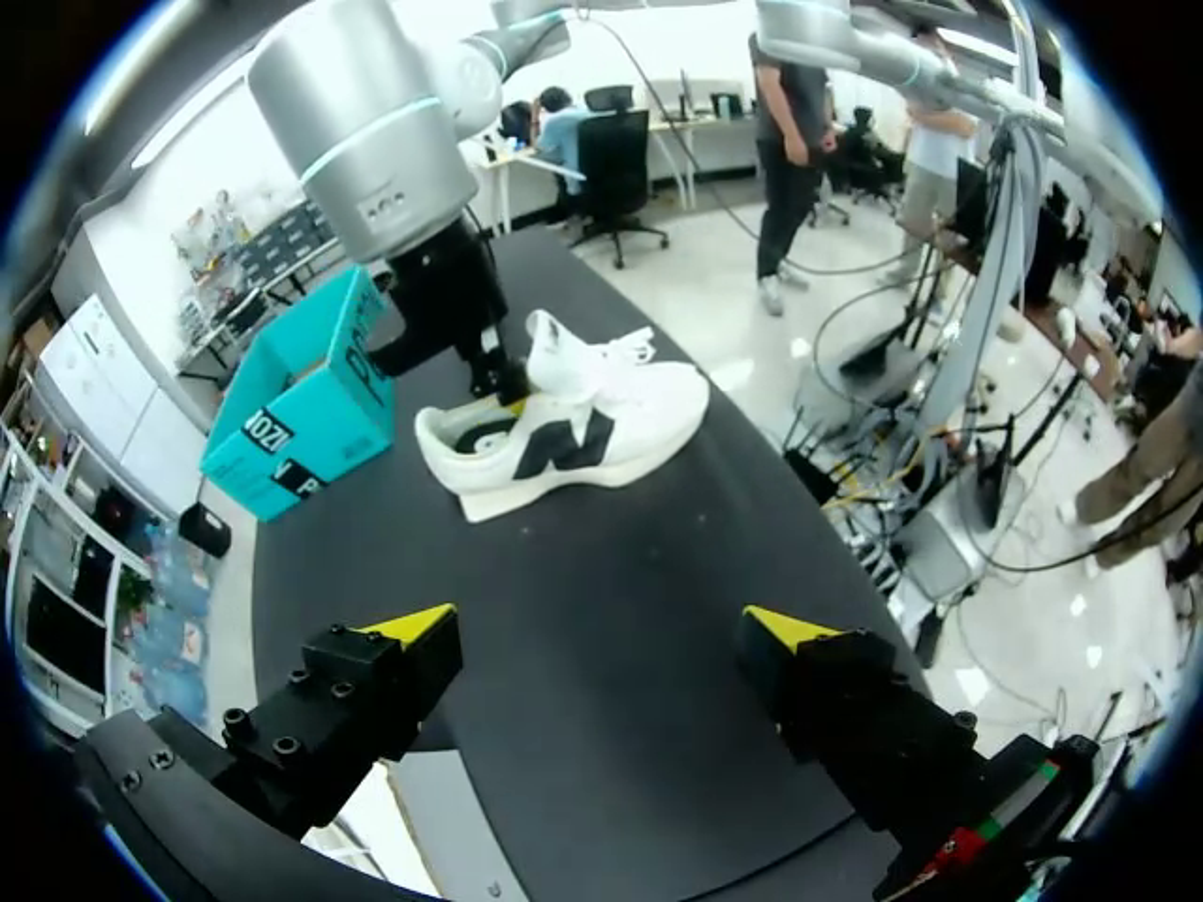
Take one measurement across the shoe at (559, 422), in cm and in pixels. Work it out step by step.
Actual size ~ 25.2 cm
Edge pixels: (462, 506), (650, 344)
Size in pixels = sqrt((650 - 462)**2 + (506 - 344)**2) = 248 px
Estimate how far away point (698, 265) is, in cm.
206.8
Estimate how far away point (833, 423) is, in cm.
99.6
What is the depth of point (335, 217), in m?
0.16
